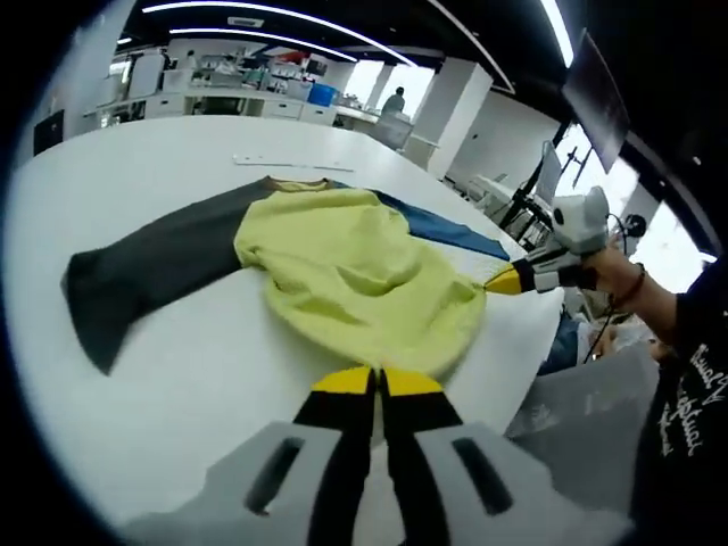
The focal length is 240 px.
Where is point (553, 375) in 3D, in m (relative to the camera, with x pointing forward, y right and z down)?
(0.239, 0.251, 0.153)

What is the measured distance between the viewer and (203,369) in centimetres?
13.1

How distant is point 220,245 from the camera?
0.718ft

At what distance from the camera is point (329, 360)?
0.183m

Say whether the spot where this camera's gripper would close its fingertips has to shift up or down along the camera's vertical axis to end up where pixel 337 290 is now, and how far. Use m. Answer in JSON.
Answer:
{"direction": "up", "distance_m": 0.029}

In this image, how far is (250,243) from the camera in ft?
0.769

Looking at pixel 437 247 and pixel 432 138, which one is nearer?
pixel 437 247

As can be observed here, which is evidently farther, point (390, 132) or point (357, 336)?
point (390, 132)

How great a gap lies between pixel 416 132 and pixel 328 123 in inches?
105.61

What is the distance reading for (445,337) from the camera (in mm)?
212

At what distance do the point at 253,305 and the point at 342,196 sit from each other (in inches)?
9.69

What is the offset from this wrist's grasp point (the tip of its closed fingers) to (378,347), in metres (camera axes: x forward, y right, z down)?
(0.056, 0.006, 0.013)

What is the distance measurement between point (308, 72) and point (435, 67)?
291.2 centimetres

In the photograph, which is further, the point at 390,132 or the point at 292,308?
the point at 390,132

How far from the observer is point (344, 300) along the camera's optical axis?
0.677 ft

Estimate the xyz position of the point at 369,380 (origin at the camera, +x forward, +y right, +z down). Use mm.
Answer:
(97, -2, 50)

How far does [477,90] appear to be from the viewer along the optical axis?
341.7 centimetres

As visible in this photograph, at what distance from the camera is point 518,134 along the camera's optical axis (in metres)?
3.797

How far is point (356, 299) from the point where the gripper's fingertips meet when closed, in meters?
0.096

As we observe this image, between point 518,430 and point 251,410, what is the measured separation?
29.5 cm

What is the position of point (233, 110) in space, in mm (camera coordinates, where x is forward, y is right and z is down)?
(2240, -1832, -2034)

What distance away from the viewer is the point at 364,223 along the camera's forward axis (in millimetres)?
323

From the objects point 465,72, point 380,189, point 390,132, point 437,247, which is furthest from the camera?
point 465,72

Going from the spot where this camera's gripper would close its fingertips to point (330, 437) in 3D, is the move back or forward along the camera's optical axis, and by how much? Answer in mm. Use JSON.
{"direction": "back", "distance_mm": 68}

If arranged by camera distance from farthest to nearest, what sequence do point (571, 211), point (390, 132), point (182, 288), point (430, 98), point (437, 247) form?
point (430, 98), point (390, 132), point (437, 247), point (571, 211), point (182, 288)

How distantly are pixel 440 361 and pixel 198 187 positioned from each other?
40.3 cm

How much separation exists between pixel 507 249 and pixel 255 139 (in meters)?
0.760
